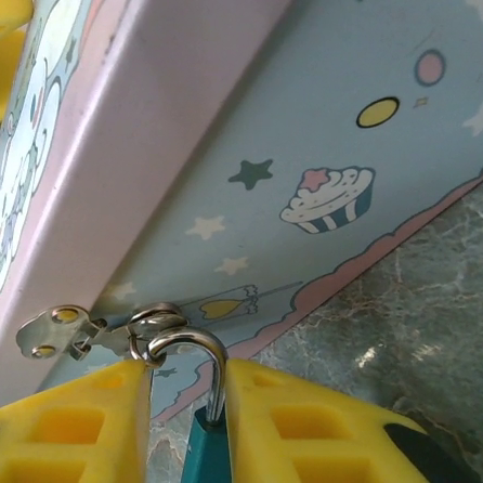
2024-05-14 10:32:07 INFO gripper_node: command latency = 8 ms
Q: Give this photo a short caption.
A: Gripper at a padlocked pastel box
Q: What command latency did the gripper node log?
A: The gripper node logged a command latency of 8 ms.
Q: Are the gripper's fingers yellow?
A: Yes, the gripper's fingers are yellow.
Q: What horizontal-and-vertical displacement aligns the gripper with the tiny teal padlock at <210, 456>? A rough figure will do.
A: Jog 0 cm to the right and 2 cm down.
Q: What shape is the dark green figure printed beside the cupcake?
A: A five-pointed star
